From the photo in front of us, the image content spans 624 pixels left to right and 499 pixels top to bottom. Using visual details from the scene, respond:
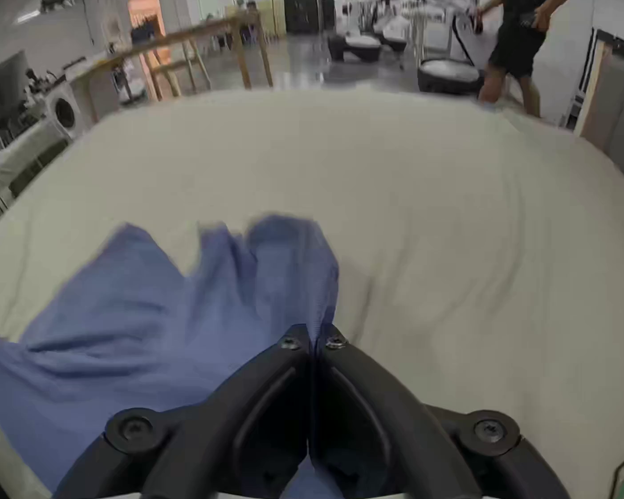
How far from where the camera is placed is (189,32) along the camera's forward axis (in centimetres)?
100.9

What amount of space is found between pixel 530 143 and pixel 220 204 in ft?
2.325

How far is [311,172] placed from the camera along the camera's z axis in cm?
37.3

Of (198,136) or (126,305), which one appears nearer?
(126,305)

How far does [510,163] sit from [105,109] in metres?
2.942

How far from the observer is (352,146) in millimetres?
419

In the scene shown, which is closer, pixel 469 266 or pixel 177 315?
pixel 177 315

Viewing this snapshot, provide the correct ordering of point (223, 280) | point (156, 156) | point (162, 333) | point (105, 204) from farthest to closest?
point (156, 156) > point (105, 204) > point (223, 280) > point (162, 333)

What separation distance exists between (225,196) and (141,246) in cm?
13.9

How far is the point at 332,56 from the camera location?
261.9cm

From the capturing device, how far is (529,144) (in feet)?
1.417

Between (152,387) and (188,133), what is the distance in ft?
1.824

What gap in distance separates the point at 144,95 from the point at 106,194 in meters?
3.907

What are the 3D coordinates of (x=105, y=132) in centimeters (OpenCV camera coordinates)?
(-76.6, -40.2, 65.3)

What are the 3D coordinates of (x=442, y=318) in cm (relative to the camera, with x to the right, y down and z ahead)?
(12.4, 7.0, 21.9)

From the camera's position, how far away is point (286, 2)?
15.254 ft

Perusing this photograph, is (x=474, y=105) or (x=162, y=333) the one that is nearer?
(x=162, y=333)

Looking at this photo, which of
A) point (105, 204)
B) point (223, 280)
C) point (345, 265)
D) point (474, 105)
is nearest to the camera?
point (223, 280)

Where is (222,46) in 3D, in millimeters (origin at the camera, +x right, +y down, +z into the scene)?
(-2160, -4698, 4377)

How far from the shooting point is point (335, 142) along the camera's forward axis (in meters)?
0.432

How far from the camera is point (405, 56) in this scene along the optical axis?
3.004m

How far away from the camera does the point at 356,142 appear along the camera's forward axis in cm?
43.0

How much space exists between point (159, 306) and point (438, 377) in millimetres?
256
